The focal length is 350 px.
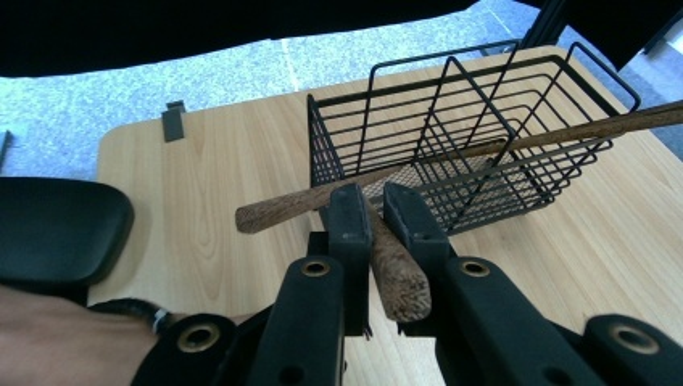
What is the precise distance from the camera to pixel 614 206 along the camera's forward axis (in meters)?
0.35

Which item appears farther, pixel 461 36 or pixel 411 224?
pixel 461 36

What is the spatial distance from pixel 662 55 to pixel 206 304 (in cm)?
203.9

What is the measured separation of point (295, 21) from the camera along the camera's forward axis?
1162mm

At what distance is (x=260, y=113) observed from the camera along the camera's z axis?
1.310 feet

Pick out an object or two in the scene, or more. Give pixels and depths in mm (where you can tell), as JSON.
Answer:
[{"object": "black wire basket", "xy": [484, 137]}, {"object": "wooden stick", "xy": [395, 272], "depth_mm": 72}]

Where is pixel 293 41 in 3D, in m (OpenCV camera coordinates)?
(-0.191, -0.634, 1.446)

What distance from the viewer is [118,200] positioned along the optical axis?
0.31m

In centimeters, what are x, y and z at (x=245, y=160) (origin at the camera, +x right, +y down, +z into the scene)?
(-9.8, -3.5, 36.4)

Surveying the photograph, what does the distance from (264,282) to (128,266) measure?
120 millimetres

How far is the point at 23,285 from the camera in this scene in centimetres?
26.6

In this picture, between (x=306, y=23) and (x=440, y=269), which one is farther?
(x=306, y=23)

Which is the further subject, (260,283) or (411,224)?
(260,283)

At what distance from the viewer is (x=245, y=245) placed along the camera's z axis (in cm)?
31.4

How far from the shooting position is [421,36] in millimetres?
1506

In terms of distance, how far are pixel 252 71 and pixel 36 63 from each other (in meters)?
0.66

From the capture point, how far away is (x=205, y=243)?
314 millimetres

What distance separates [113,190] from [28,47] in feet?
3.50
